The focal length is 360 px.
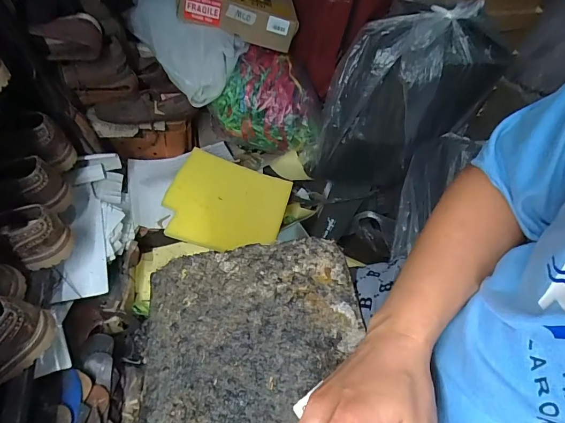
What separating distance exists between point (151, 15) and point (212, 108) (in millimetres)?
241

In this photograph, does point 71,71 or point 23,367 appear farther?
point 71,71

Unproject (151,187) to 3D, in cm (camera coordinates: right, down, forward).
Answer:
(-33.3, -6.1, 92.7)

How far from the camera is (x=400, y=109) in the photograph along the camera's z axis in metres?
0.79

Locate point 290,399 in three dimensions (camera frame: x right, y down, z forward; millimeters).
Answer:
(8, 186, 359)

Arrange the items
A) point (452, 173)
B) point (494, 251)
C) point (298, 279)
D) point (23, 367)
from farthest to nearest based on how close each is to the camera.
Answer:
point (452, 173)
point (23, 367)
point (298, 279)
point (494, 251)

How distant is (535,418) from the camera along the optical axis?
0.673 feet

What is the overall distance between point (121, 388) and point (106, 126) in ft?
1.90

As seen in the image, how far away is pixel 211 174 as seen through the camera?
866 millimetres

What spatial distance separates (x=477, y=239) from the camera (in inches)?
12.61

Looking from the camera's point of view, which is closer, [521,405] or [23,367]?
[521,405]

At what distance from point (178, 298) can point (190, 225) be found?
38.6cm

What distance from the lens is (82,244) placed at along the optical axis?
751 millimetres

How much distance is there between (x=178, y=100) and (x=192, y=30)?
16.2cm

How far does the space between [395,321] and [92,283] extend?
64.6cm

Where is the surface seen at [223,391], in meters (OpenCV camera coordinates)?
(-0.061, 0.186, 0.376)

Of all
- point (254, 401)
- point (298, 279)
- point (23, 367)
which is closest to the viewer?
point (254, 401)

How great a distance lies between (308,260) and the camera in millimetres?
440

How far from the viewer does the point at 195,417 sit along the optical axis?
364 mm

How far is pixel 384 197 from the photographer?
3.163 ft

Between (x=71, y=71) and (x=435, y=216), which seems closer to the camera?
(x=435, y=216)

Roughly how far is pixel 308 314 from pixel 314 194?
23.04 inches

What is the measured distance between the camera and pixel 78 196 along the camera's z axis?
2.589 feet
